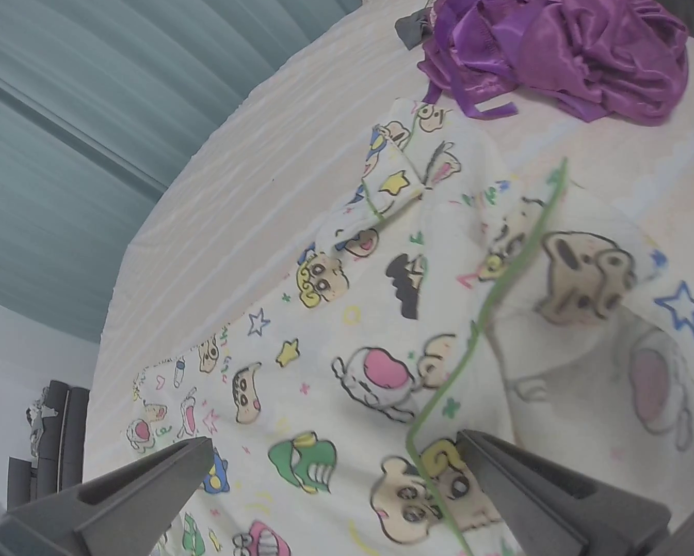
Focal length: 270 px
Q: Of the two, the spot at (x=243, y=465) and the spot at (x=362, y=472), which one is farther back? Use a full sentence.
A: As for the spot at (x=243, y=465) and the spot at (x=362, y=472), the farther away is the spot at (x=243, y=465).
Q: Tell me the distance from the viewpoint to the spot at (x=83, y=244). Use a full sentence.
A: The depth of the spot at (x=83, y=244) is 1146 millimetres.
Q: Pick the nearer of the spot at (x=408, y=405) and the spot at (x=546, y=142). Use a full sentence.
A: Of the spot at (x=408, y=405) and the spot at (x=546, y=142), the one in front from the camera's view is the spot at (x=408, y=405).
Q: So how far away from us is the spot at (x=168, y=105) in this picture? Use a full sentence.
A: The distance from the camera to the spot at (x=168, y=105) comes out to 955 millimetres.
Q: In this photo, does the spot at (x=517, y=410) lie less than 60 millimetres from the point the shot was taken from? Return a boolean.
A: False
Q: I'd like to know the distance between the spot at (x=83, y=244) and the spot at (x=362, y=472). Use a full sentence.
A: Measured in 3D, the distance from the spot at (x=83, y=244) to the spot at (x=362, y=472) is 1893 millimetres.
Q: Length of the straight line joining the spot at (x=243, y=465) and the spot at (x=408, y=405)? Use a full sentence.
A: The Euclidean distance from the spot at (x=243, y=465) to the spot at (x=408, y=405) measures 138 millimetres.
